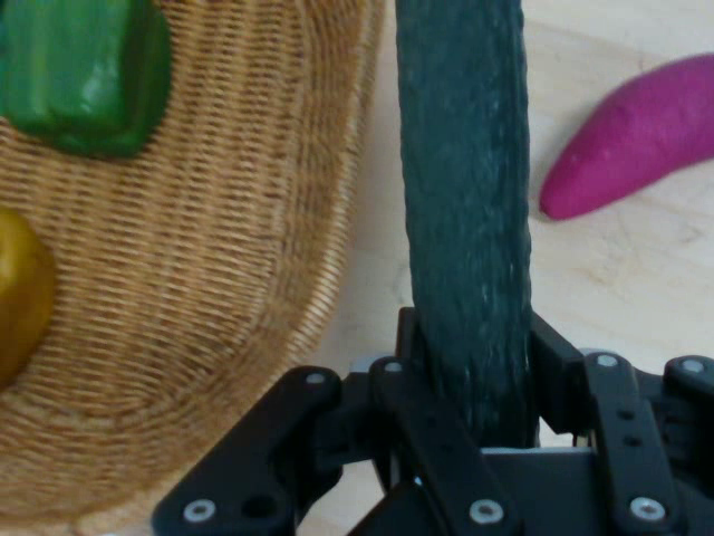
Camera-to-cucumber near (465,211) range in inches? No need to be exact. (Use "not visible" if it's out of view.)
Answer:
6 inches
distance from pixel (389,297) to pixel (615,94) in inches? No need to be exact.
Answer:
5 inches
